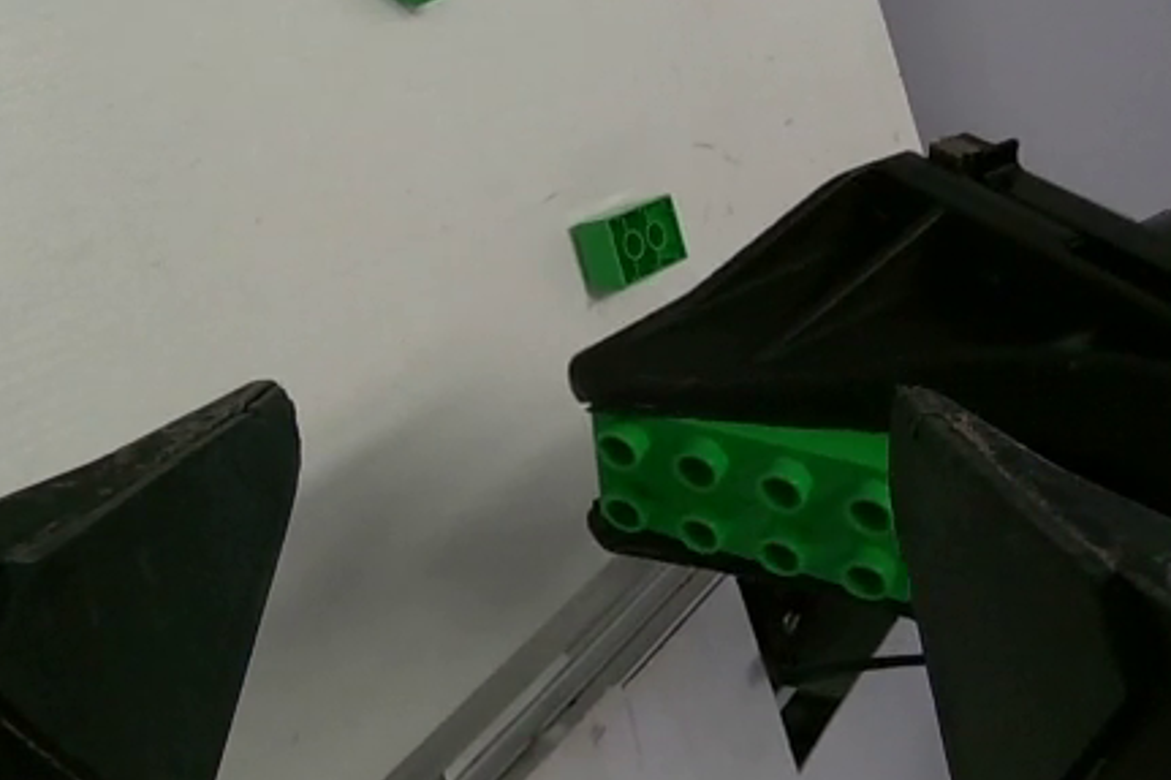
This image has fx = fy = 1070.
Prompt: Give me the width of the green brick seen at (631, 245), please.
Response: 30 millimeters

